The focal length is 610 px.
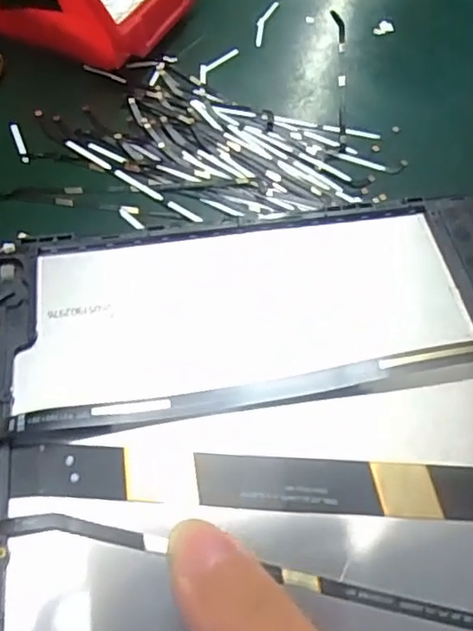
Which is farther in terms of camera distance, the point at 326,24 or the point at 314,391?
the point at 326,24

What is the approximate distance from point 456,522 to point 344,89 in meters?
0.276

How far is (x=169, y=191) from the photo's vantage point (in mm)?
314

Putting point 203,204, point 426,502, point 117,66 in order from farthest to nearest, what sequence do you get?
1. point 117,66
2. point 203,204
3. point 426,502

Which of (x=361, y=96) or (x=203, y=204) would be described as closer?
(x=203, y=204)

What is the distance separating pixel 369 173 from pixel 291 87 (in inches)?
3.24

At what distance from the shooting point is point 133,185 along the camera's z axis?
316 mm

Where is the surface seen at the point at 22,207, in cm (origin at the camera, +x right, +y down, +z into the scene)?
(-10.9, -5.5, 30.5)

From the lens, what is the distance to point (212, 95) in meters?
0.354

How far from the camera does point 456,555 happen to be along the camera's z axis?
0.159m

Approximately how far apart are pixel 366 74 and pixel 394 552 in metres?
0.303

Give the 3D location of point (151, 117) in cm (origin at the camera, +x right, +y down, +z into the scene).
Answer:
(-4.9, -11.3, 33.9)

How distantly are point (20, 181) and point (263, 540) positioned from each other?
0.765ft

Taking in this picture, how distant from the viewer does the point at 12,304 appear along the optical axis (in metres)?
0.183

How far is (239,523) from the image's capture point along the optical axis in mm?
159

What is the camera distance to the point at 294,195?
0.315 m

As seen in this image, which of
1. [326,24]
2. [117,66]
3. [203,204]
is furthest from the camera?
[326,24]

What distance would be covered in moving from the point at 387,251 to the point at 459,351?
0.044 m

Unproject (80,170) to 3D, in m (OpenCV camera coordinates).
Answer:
(-0.083, -0.078, 0.318)

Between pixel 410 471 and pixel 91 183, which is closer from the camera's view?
pixel 410 471

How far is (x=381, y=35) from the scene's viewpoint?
1.293ft

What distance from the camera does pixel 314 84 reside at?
0.364 meters
